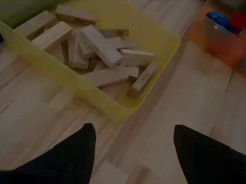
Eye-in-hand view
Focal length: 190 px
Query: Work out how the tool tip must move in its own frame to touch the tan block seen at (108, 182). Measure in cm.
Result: It needs 2.7 cm to the left, 13.9 cm down and 11.1 cm forward.
